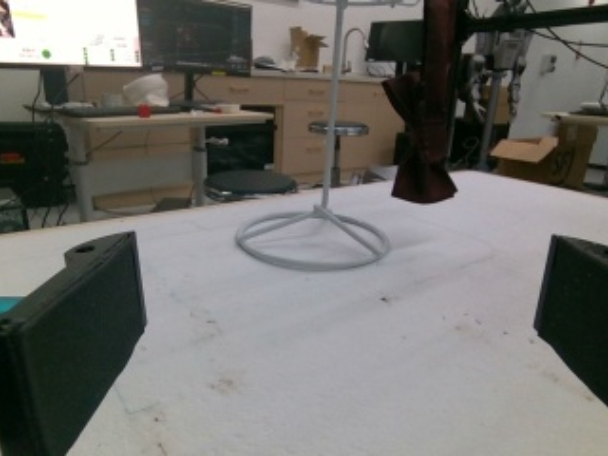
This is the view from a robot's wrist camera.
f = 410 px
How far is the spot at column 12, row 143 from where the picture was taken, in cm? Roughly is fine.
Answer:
187 centimeters
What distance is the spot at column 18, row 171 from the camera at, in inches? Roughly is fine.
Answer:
75 inches
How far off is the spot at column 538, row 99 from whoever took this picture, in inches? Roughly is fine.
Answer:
134 inches
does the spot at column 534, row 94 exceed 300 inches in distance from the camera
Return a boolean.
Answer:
False
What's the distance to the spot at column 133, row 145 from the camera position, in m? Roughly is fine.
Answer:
1.79 meters
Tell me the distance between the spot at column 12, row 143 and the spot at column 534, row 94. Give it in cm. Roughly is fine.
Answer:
366 centimeters
